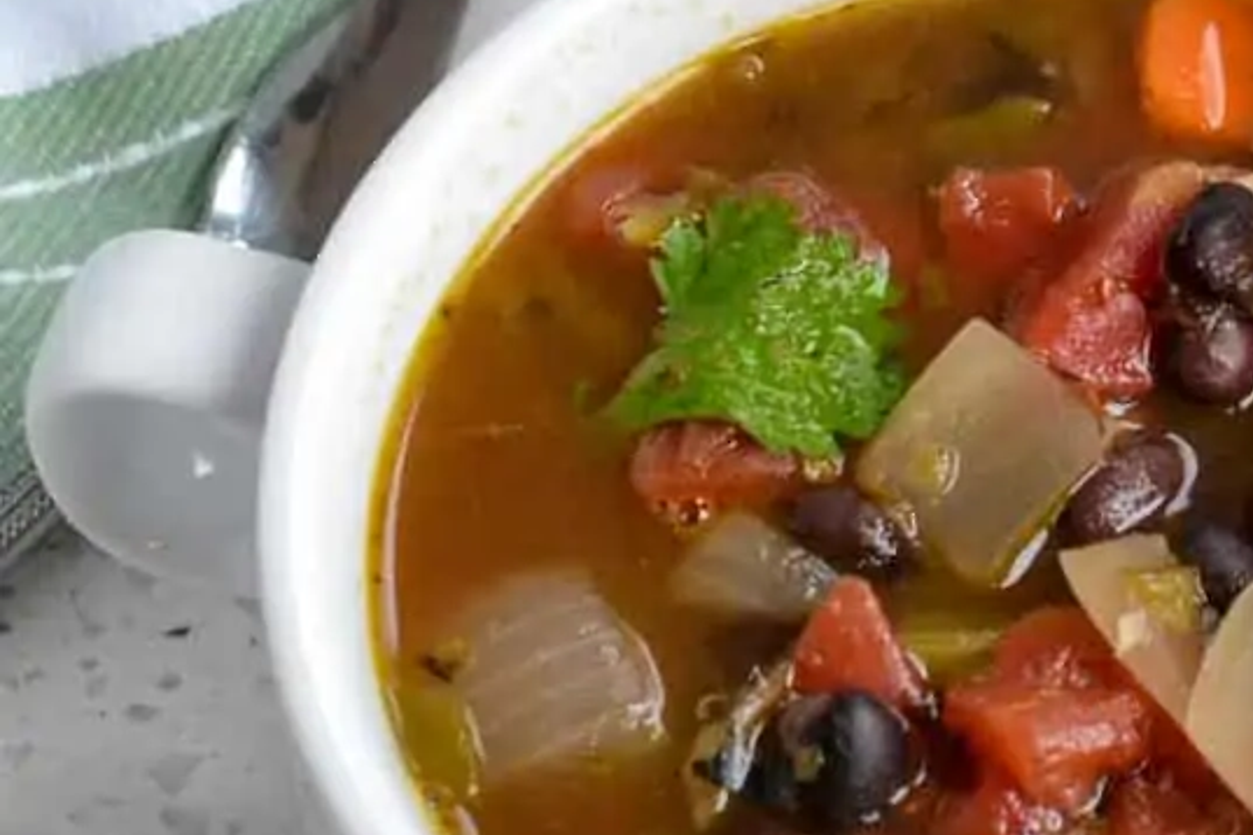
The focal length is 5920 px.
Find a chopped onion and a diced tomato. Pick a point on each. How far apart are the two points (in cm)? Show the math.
Chopped onion: at (983, 451), depth ≈ 45.6 cm
Diced tomato: at (1109, 283), depth ≈ 46.6 cm
Difference in the image plane ≈ 1.6 cm
Depth difference = 46.6 - 45.6 = 1.0 cm
Distance = √(difference in the image plane² + depth difference²) = √(1.6² + 1.0²) = 1.9 cm
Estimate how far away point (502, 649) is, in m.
0.45
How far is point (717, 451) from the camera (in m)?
0.46
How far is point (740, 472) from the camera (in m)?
0.46
